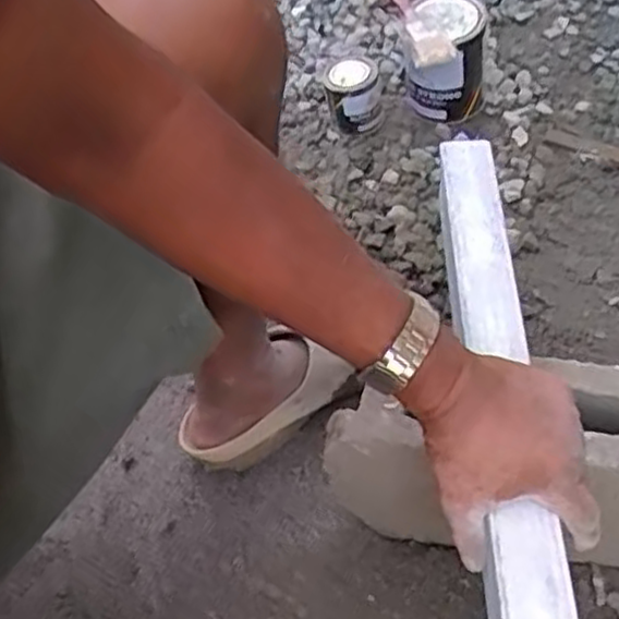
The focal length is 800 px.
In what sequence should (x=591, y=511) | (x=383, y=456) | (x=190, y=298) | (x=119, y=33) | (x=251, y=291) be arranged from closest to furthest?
(x=119, y=33) < (x=251, y=291) < (x=591, y=511) < (x=190, y=298) < (x=383, y=456)

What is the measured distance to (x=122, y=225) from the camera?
0.405m

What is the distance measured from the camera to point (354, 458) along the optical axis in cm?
62.1

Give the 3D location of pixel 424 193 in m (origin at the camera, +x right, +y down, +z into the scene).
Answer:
(0.146, -0.147, 0.999)

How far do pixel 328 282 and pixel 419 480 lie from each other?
259 millimetres

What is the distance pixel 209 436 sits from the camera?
31.66 inches

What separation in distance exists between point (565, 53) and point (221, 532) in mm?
809

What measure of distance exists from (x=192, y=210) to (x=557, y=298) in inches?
23.98

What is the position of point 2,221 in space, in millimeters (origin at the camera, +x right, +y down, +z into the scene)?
(-171, -49, 462)

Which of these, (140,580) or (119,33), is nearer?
(119,33)

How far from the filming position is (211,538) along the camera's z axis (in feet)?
2.515

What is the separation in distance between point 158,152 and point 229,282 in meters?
0.076

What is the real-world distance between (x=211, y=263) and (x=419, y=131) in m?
0.726

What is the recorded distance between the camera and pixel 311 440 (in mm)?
827

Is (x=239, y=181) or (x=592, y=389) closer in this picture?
(x=239, y=181)

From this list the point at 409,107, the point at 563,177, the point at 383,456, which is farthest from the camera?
the point at 409,107

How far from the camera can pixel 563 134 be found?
3.368ft

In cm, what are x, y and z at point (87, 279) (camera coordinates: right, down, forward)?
(-13.6, -1.9, 50.4)

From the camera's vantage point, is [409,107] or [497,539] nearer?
[497,539]

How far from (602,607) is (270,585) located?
0.292m

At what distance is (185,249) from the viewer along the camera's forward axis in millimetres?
399

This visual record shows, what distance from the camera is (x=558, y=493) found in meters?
0.456

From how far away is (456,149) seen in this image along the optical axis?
662 mm
